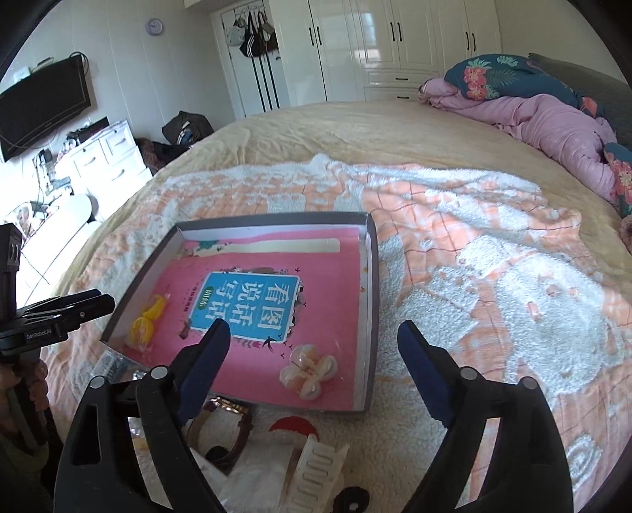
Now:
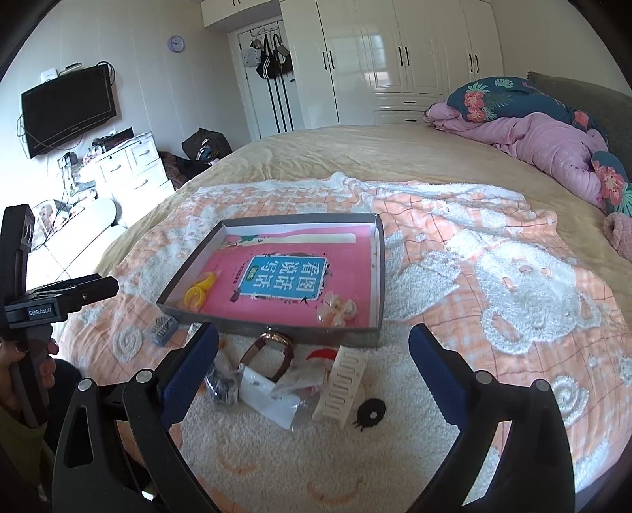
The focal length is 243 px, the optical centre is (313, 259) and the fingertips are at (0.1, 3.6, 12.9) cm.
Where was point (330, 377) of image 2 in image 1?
[293, 481]
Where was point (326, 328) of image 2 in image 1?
[293, 401]
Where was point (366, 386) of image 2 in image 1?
[346, 472]
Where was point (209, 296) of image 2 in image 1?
[157, 330]
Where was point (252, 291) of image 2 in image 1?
[204, 325]
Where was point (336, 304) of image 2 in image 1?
[307, 365]
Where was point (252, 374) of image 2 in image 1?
[198, 459]
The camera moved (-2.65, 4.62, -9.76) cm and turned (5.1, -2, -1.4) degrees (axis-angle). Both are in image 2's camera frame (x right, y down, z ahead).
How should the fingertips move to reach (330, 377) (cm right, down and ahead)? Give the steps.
Match in image 1: (293, 481)
Lens distortion: too large to triangulate
Depth by eye ≈ 19.0 cm
Right of the camera ≈ 1.4 cm
Down from the camera ≈ 10.0 cm
From the fingertips = (right, down, depth) - fingertips = (1.4, 10.0, 19.0) - (0.1, 3.6, 12.9) = (1.3, 6.4, 6.1) cm
Between the fingers? no
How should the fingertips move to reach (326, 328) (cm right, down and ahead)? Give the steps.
Match in image 1: (293, 401)
Lens distortion: too large to triangulate
Depth by eye ≈ 23.3 cm
Right of the camera ≈ 1.2 cm
Down from the camera ≈ 6.8 cm
From the fingertips = (right, down, depth) - fingertips = (1.2, 6.8, 23.3) - (0.1, 3.6, 12.9) = (1.1, 3.2, 10.4) cm
Between the fingers? no
